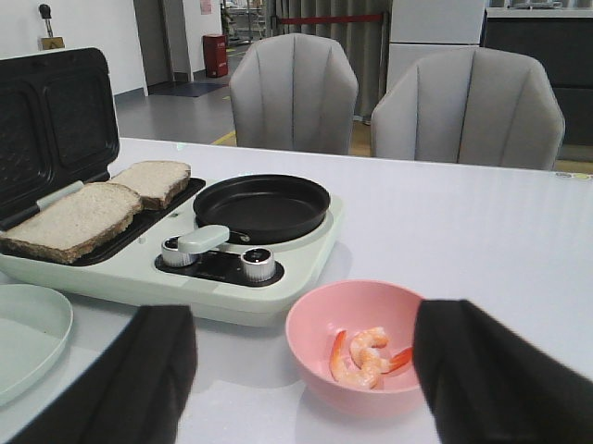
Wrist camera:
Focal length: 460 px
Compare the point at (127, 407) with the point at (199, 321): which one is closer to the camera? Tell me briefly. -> The point at (127, 407) is nearer.
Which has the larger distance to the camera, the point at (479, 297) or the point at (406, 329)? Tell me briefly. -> The point at (479, 297), it's more distant.
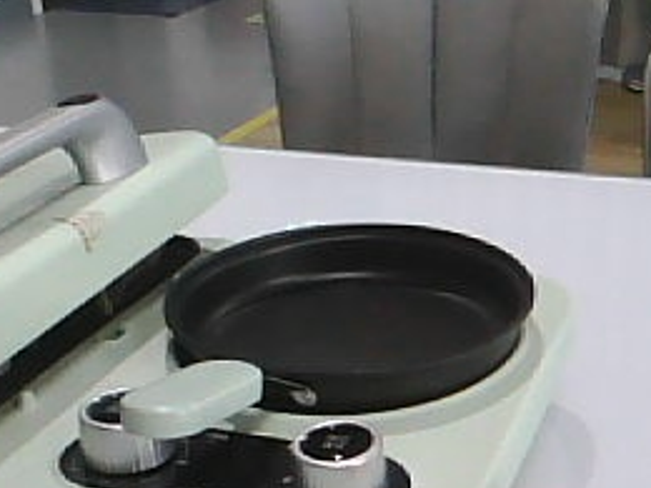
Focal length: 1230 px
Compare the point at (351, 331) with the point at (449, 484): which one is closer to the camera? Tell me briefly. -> The point at (449, 484) is nearer.
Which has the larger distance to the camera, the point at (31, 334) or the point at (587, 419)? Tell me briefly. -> The point at (587, 419), it's more distant.
